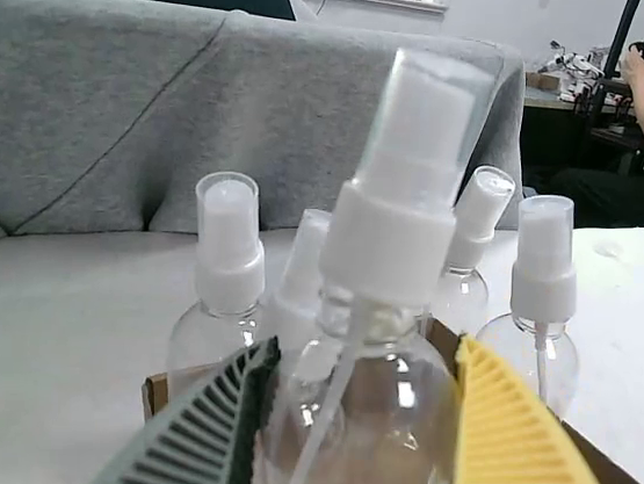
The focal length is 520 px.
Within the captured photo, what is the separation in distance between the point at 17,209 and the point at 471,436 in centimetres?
31.8

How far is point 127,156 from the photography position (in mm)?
310

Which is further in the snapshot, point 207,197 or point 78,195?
point 78,195

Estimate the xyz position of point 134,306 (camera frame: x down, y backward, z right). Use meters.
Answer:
(0.039, -0.315, -0.111)

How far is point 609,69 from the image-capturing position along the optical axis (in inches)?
57.12

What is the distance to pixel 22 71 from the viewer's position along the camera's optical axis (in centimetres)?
24.7

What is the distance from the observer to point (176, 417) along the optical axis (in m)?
0.092

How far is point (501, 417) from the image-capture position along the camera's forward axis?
95 millimetres

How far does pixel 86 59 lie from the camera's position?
0.816ft

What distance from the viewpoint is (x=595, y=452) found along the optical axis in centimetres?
20.2

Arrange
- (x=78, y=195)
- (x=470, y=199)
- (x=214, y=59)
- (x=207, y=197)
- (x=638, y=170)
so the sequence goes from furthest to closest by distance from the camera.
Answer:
(x=638, y=170)
(x=78, y=195)
(x=214, y=59)
(x=470, y=199)
(x=207, y=197)

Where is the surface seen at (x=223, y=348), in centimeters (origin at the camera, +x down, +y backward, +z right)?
(3.5, -17.1, -3.2)

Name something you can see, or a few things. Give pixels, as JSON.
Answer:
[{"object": "held bottle", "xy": [389, 235]}]

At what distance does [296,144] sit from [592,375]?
9.42 inches

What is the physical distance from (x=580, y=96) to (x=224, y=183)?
1613 millimetres

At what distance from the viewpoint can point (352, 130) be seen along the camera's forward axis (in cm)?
33.8

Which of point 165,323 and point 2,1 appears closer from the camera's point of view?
point 2,1

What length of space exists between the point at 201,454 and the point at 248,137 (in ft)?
0.832
